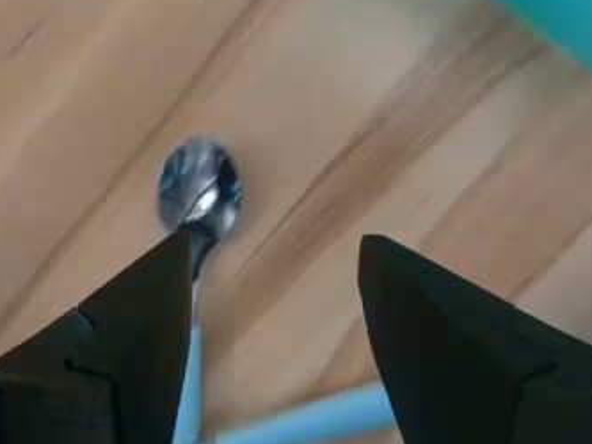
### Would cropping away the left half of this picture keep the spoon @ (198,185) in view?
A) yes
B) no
B

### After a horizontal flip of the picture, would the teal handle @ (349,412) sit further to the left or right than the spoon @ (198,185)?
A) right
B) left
B

